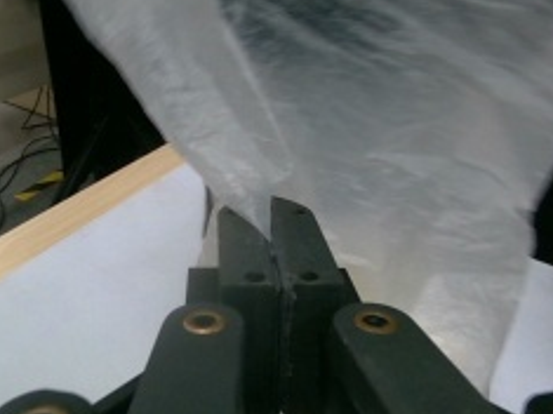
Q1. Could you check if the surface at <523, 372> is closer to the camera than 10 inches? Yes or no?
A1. No.

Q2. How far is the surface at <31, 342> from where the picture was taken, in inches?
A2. It's 14 inches away.

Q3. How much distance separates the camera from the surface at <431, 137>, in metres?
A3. Estimated at 0.18 metres.

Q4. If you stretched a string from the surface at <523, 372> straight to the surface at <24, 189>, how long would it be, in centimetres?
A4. Just about 168 centimetres.

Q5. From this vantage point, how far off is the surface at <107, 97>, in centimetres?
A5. About 137 centimetres from the camera.

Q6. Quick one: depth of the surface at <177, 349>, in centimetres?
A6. 7 centimetres, roughly.

